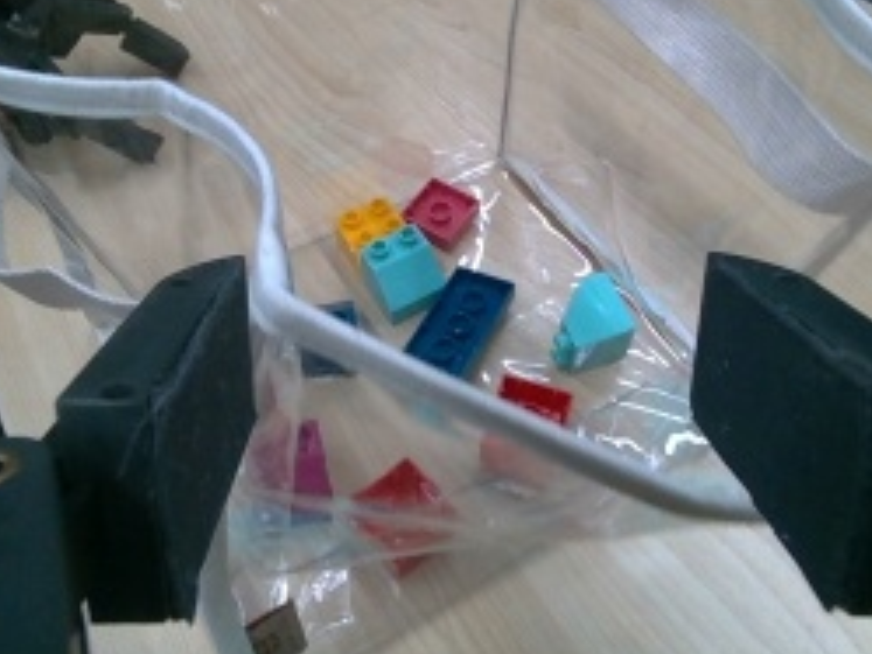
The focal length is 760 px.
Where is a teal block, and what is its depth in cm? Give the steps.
Position in the image: (400, 267)
Edges: (386, 238), (422, 310)
Apparent span = √((422 − 386)² + (310 − 238)²) = 80 px
True span ≈ 3.9 cm
Depth = focal length × true span ÷ apparent span = 760 × 3.9 ÷ 80 = 37.0 cm
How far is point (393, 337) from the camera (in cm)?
37.5
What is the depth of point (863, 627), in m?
0.288
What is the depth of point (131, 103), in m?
0.194
